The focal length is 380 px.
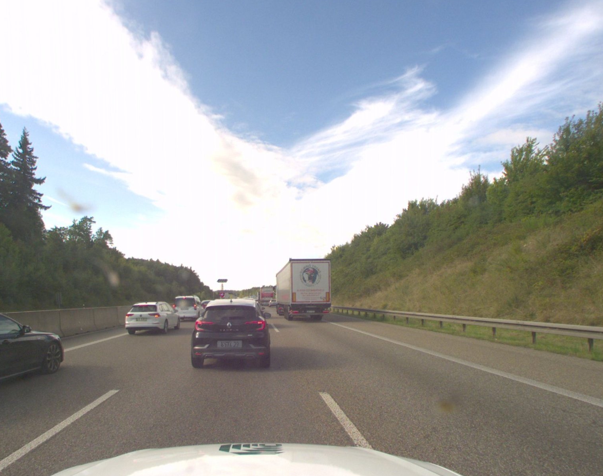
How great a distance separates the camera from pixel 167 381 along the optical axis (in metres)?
6.66

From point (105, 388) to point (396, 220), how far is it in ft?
188

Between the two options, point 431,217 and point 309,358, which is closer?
point 309,358

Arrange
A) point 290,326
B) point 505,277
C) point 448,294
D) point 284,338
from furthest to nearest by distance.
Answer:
1. point 448,294
2. point 505,277
3. point 290,326
4. point 284,338

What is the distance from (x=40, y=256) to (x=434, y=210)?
205 feet

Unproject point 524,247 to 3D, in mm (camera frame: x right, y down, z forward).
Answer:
(14636, 912, 28460)

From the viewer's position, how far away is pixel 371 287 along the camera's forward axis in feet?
147

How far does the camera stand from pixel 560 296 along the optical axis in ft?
60.8

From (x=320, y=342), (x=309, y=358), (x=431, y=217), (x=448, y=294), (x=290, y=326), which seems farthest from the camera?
(x=431, y=217)

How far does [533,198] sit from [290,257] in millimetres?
23423

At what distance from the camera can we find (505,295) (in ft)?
70.6

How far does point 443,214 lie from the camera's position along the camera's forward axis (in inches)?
2068

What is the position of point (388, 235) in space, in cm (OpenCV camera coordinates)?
(1430, -1, 6955)

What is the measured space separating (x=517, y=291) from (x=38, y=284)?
175ft

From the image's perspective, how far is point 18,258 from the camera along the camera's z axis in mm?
52498

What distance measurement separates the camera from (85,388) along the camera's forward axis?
5.97m

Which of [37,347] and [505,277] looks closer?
[37,347]

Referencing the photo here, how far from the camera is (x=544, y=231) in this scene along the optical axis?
3030 cm

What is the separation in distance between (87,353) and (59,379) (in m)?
3.97

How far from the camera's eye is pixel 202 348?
7.60m

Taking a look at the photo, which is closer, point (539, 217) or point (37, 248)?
point (539, 217)

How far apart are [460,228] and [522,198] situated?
10.5m

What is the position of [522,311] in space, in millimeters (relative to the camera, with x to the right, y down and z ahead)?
(9861, 3414, 18793)
